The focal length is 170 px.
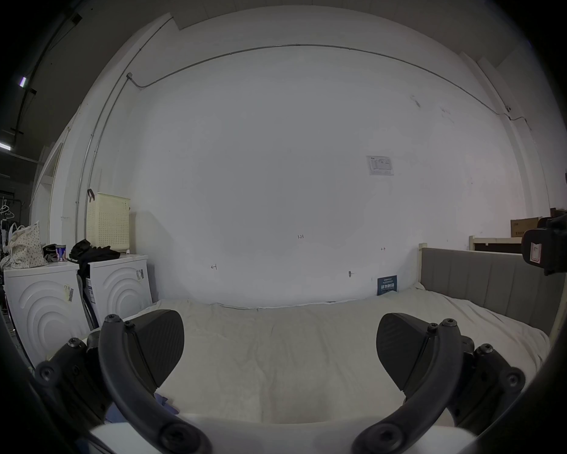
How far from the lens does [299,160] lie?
1.20m

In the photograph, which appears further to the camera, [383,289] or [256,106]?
[256,106]

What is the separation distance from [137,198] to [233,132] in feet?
3.74

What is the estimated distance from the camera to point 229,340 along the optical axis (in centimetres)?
64.0

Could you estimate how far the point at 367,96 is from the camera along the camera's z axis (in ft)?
3.94

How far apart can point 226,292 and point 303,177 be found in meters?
1.02

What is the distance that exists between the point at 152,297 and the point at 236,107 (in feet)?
6.22

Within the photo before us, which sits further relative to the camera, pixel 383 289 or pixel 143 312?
pixel 383 289

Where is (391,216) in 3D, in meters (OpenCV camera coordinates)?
(0.822, -0.080, 1.146)

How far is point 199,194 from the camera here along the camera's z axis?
1.24 m

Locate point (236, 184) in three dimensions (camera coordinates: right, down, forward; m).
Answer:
(-0.342, -0.310, 1.219)

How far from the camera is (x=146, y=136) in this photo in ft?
4.32

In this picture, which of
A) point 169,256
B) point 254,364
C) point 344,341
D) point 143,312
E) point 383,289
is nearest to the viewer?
point 254,364

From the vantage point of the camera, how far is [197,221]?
1.23 metres

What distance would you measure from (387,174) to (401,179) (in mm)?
138

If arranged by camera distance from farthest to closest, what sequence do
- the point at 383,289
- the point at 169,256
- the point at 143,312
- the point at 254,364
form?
the point at 169,256 > the point at 383,289 > the point at 143,312 > the point at 254,364

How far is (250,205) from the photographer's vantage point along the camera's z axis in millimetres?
1206

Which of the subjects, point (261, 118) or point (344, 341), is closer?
point (344, 341)

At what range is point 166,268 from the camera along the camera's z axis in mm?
1224

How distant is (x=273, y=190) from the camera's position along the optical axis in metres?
1.20

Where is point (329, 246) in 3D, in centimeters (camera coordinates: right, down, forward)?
(31.7, 13.3, 116.2)

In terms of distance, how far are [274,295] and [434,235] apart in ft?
4.67

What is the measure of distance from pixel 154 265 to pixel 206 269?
22.20 inches
